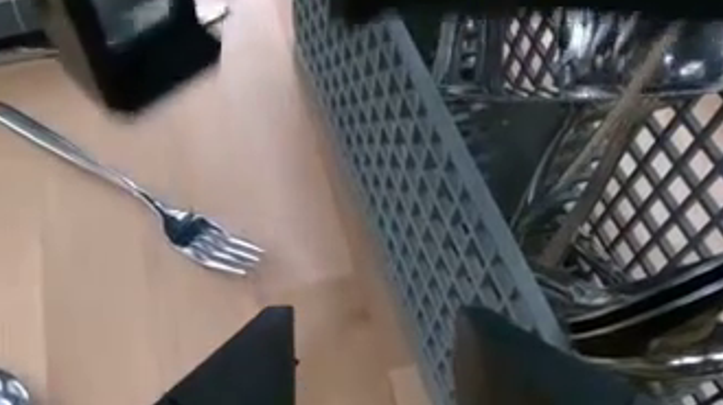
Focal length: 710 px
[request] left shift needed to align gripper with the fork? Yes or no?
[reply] Yes
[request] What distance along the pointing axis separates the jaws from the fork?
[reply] Approx. 0.237 m
